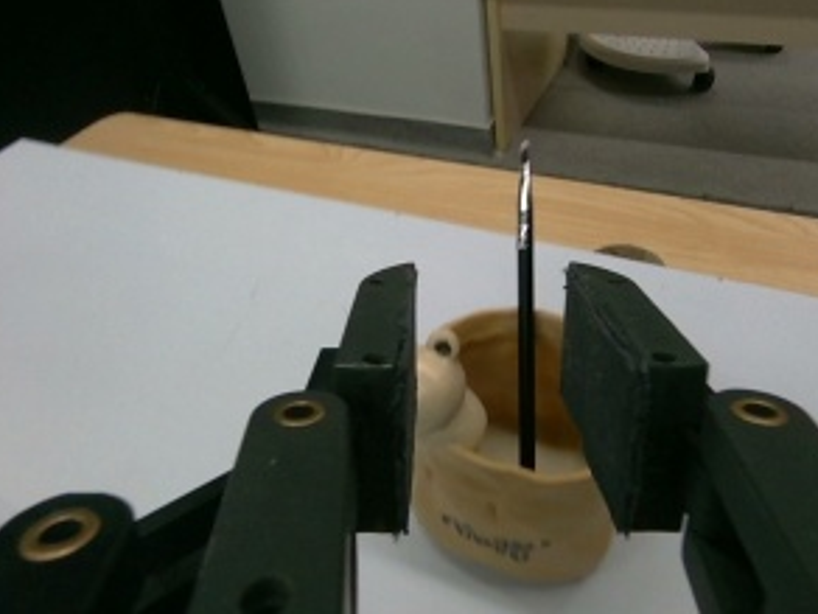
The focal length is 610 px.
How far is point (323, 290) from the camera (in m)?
0.359
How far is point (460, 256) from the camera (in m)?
0.368
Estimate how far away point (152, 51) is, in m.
1.418
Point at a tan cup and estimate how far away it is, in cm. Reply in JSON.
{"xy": [519, 520], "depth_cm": 19.0}
